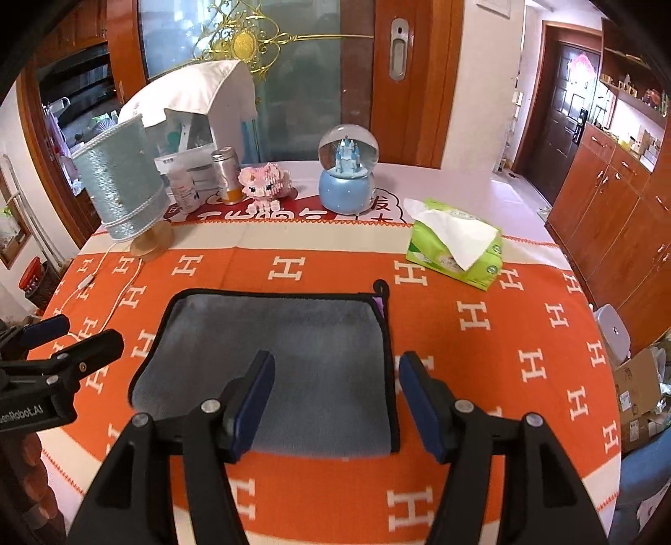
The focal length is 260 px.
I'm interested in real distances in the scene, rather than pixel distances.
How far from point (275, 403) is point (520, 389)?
0.941ft

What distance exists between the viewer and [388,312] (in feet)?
1.024

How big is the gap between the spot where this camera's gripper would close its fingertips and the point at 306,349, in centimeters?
14.8

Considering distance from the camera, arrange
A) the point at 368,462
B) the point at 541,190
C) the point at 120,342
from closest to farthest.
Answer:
the point at 120,342
the point at 368,462
the point at 541,190

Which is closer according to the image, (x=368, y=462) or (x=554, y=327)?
(x=368, y=462)

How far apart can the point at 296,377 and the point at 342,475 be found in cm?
11.1

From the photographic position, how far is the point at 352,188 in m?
0.391

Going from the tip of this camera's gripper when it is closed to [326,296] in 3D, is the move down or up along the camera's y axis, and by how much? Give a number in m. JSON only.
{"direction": "up", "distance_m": 0.026}

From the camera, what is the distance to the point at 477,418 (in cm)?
6.7

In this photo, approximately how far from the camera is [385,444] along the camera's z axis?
0.198m

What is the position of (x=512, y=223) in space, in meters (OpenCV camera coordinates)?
(0.374, -0.137, 0.438)

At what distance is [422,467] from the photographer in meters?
0.198

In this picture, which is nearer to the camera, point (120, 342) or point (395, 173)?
point (120, 342)

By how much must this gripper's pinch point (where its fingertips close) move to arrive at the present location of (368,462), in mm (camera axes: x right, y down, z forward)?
(29, 132, 76)

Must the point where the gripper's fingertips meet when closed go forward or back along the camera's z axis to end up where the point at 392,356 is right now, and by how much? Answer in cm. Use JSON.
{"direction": "forward", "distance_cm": 13.7}

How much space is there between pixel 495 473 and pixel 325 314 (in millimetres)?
275

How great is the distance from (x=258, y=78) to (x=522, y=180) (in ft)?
10.091

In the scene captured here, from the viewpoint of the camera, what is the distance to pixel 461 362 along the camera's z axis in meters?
0.268

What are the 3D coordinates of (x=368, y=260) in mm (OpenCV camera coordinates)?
(45, -40, 367)

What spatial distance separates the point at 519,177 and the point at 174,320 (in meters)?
3.430

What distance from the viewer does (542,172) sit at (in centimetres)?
196.7

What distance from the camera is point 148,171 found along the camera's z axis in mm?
289

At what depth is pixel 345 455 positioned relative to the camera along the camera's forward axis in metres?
0.204

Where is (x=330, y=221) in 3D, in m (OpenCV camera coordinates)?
(-0.010, -0.113, 0.422)

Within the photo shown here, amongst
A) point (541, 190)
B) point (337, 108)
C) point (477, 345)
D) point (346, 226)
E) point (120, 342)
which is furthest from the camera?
point (541, 190)

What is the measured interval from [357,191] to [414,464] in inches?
15.18

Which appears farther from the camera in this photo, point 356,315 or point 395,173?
point 395,173
